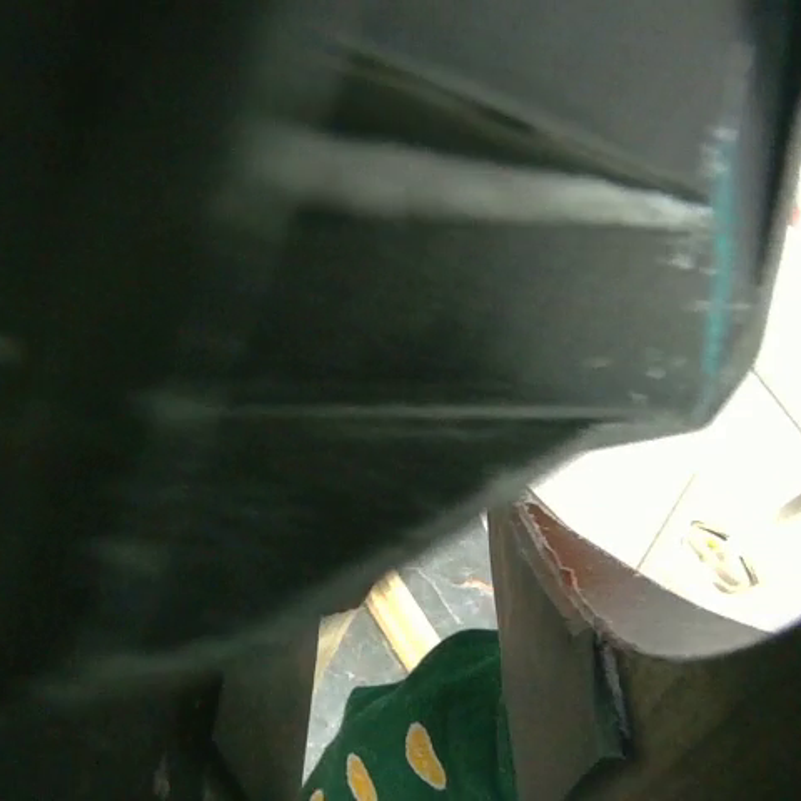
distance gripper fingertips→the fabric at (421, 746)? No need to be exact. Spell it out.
Eighty-one millimetres.
